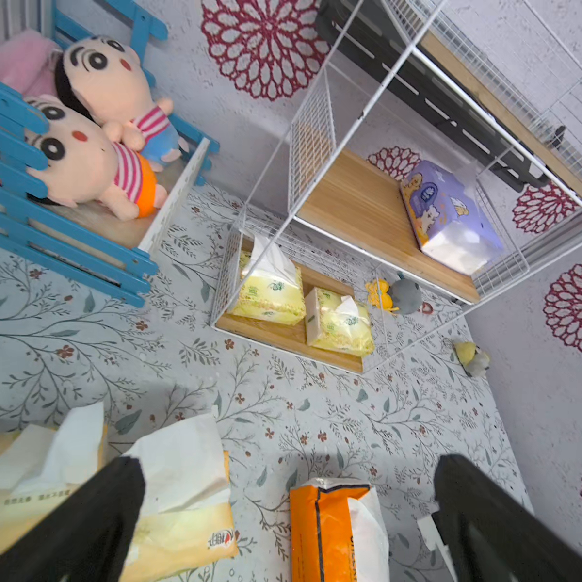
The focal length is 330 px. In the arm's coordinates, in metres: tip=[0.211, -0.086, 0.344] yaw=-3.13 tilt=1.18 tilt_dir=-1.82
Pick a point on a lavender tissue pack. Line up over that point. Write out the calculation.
Lavender tissue pack: at (457, 237)
Going straight down, the gripper lands at: (120, 527)
Gap right in the image ≈ 0.269 m
Gap up in the image ≈ 0.276 m
Image right, in the arm's axes = (cos(yaw), sin(yaw)) = (cos(-3.13), sin(-3.13)) = (-1.000, -0.012)
Image up, in the arm's axes = (-sin(yaw), cos(yaw)) = (0.012, -1.000)
Move = gap right × image right + gap up × image up = 0.269 × (-1.000, -0.012) + 0.276 × (0.012, -1.000) = (-0.266, -0.279) m
Target = tip + move = (0.211, -0.086) + (-0.266, -0.279) = (-0.055, -0.365) m
Distance to move = √((-0.266)² + (-0.279)²) = 0.385 m
Lined up before moving (within 0.02 m)? 0.385 ≥ 0.02, so no
